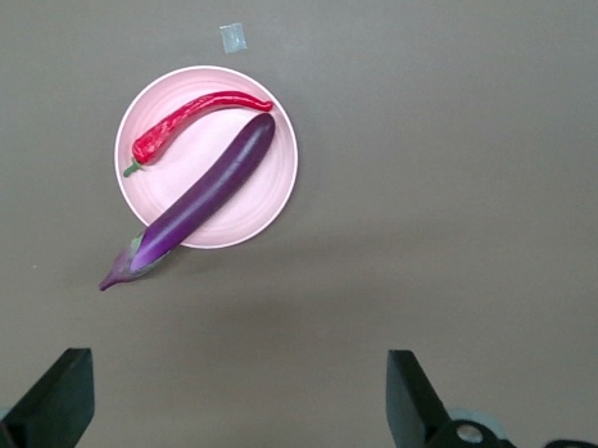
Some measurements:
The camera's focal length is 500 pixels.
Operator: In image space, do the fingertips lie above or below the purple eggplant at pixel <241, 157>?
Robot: below
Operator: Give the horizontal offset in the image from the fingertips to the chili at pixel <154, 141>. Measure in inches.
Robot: left by 4.7in
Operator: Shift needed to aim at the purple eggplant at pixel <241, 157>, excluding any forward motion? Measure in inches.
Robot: left by 0.9in / up by 1.8in
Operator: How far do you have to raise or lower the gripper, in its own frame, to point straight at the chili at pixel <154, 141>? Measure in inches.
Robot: up by 2.5in
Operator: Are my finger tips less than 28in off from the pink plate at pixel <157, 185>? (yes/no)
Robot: yes
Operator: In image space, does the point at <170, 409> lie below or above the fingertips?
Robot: below
